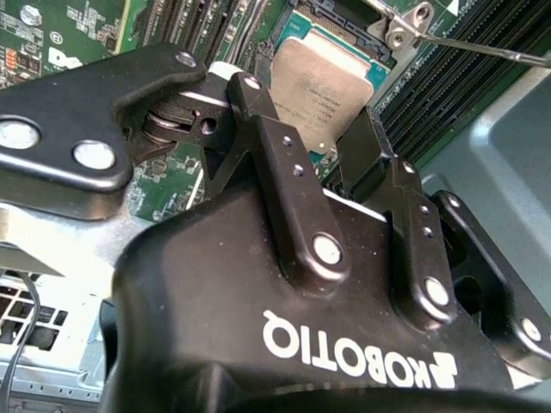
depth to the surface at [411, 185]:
122 millimeters
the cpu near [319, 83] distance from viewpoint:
152 millimeters
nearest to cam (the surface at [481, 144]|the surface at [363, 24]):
the surface at [363, 24]
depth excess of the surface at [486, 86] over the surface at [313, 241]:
90 millimeters
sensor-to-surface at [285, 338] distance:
64 millimeters
